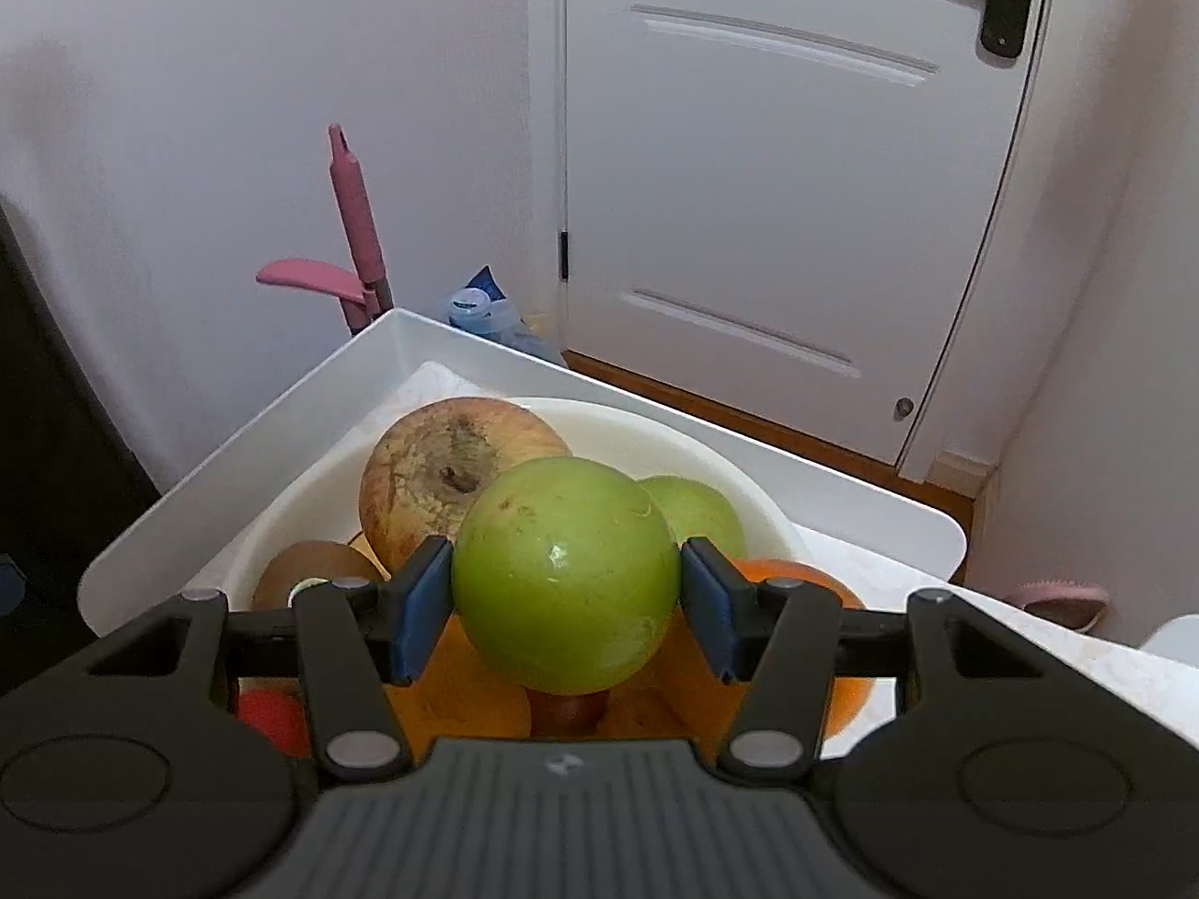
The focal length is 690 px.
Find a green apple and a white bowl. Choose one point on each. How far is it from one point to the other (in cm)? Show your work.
Green apple: at (568, 587), depth: about 11.6 cm
White bowl: at (701, 458), depth: about 24.7 cm
Offset in the image plane: about 5.1 cm
Depth offset = 24.7 - 11.6 = 13.1 cm
Straight-line distance = sqrt(offset in the image plane^2 + depth offset^2) = sqrt(5.1^2 + 13.1^2) = 14.1 cm
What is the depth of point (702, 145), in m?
1.069
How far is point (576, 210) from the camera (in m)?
1.279
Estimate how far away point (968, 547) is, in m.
1.111
